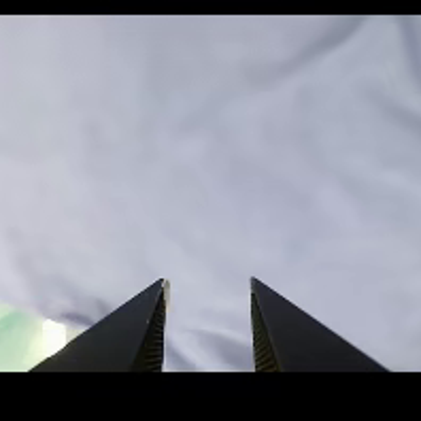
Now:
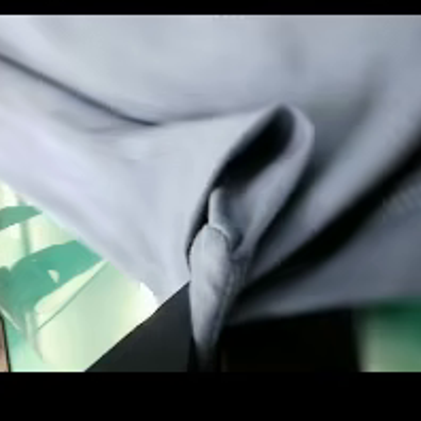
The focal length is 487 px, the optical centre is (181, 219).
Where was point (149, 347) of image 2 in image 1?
on the gripper
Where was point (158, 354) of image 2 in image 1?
on the gripper
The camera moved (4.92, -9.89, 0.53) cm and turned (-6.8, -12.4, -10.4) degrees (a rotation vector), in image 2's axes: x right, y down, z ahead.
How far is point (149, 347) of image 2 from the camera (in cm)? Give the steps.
Match in image 1: it moves with the camera, so can't triangulate
Estimated depth ≈ 11.4 cm
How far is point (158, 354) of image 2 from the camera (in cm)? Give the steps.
Match in image 1: it moves with the camera, so can't triangulate
Estimated depth ≈ 11.1 cm
